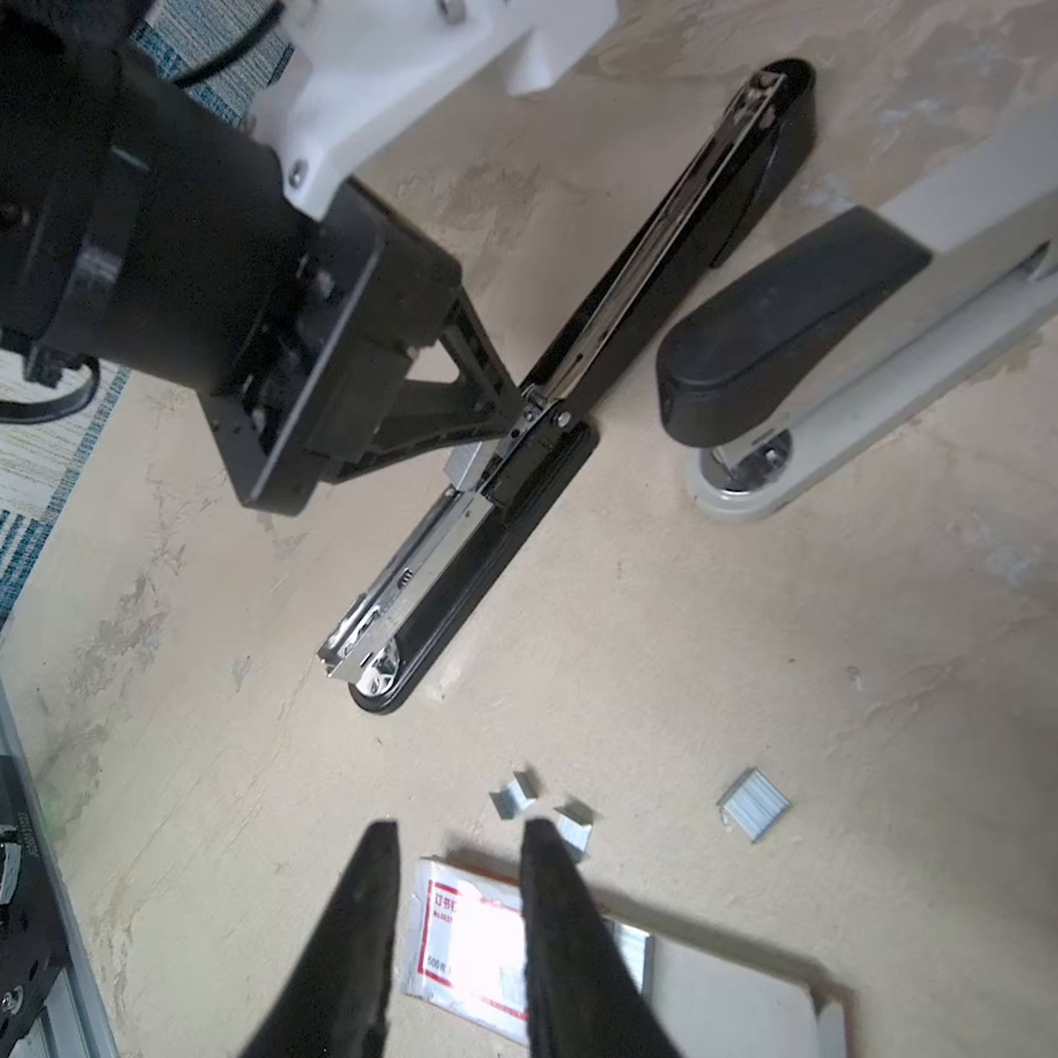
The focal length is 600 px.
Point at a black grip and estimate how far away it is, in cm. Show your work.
Pixel: (742, 350)
Edges: (738, 279), (817, 361)
Apparent size = √((817 - 738)² + (361 - 279)²) = 114 px
Real size ≈ 2.8 cm
Depth = focal length × real size / apparent size = 600 × 2.8 / 114 = 14.7 cm
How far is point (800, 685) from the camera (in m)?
0.176
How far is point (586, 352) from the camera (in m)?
0.235
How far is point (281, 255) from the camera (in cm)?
12.9
